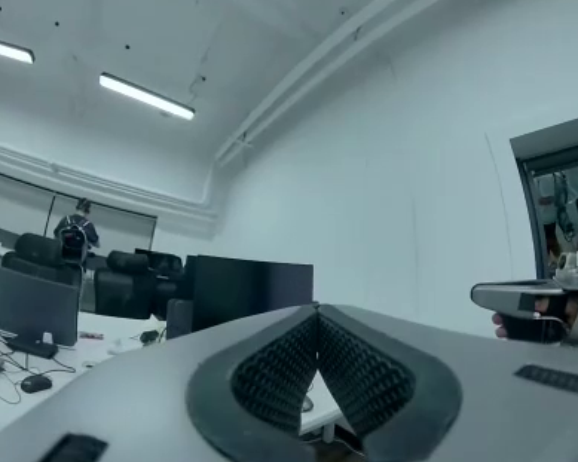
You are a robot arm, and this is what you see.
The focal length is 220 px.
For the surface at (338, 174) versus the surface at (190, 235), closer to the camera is the surface at (338, 174).
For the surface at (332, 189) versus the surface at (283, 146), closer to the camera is the surface at (332, 189).
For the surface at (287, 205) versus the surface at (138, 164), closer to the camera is the surface at (287, 205).
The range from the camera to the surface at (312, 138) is two hundred twelve centimetres.
